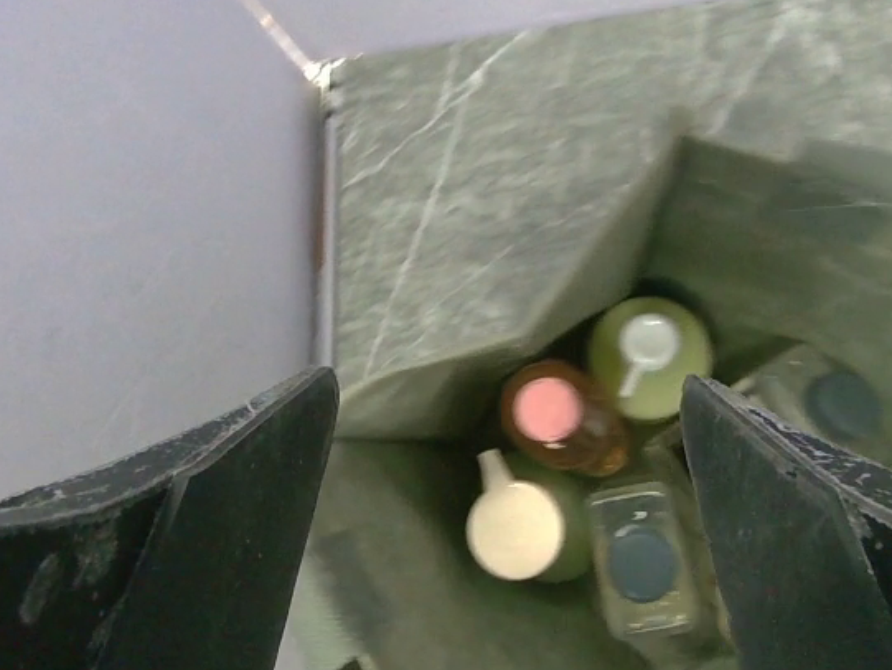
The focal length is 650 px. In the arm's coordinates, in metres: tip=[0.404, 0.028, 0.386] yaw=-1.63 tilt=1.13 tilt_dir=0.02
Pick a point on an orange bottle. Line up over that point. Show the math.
Orange bottle: pixel (559, 418)
Spot straight below the gripper: (580, 435)
Gap right in the image ≈ -0.007 m
Gap up in the image ≈ 0.007 m
Image right, in the arm's axes = (cos(yaw), sin(yaw)) = (cos(-1.63), sin(-1.63)) = (-0.059, -0.998)
Image up, in the arm's axes = (-sin(yaw), cos(yaw)) = (0.998, -0.059)
Move = gap right * image right + gap up * image up = -0.007 * (-0.059, -0.998) + 0.007 * (0.998, -0.059) = (0.007, 0.007) m
Target = tip + move = (0.404, 0.028) + (0.007, 0.007) = (0.411, 0.035) m
Length of the move = sqrt(0.007^2 + 0.007^2) = 0.010 m
Already lined up (within 0.02 m)? 0.010 < 0.02, so yes
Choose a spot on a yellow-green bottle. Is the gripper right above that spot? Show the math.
Yellow-green bottle: pixel (648, 344)
Spot straight below the gripper: (580, 435)
Gap right in the image ≈ 0.037 m
Gap up in the image ≈ 0.048 m
Image right, in the arm's axes = (cos(yaw), sin(yaw)) = (cos(-1.63), sin(-1.63)) = (-0.059, -0.998)
Image up, in the arm's axes = (-sin(yaw), cos(yaw)) = (0.998, -0.059)
Move = gap right * image right + gap up * image up = 0.037 * (-0.059, -0.998) + 0.048 * (0.998, -0.059) = (0.046, -0.040) m
Target = tip + move = (0.404, 0.028) + (0.046, -0.040) = (0.450, -0.012) m
Length of the move = sqrt(0.046^2 + (-0.040)^2) = 0.061 m
Lined up (within 0.02 m)? 0.061 >= 0.02, so no
